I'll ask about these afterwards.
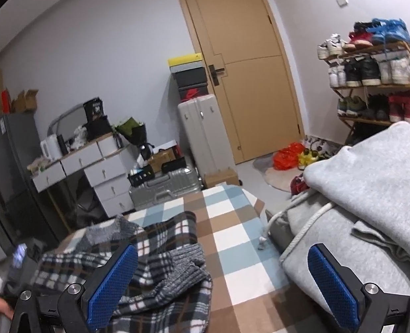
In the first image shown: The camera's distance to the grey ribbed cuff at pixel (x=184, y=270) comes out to 0.27 meters.
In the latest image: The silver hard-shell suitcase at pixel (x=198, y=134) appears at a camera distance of 1.44 meters.
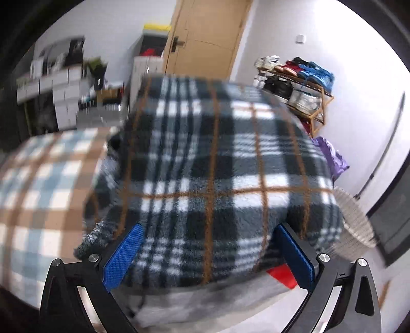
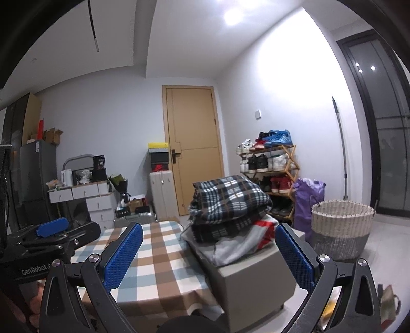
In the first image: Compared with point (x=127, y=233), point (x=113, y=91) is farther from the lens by 1.20 meters.
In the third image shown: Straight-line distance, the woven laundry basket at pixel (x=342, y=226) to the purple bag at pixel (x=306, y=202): 0.45 meters.
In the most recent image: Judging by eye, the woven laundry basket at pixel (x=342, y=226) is 0.58 meters from the camera.
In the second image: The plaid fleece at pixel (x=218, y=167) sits 0.12 meters from the camera.
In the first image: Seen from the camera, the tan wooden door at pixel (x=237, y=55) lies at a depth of 1.74 meters.
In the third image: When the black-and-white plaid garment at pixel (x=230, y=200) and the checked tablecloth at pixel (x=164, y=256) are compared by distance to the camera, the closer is the black-and-white plaid garment.
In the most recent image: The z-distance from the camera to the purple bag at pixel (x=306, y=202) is 1.02 meters.
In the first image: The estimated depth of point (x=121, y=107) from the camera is 1.71 meters.
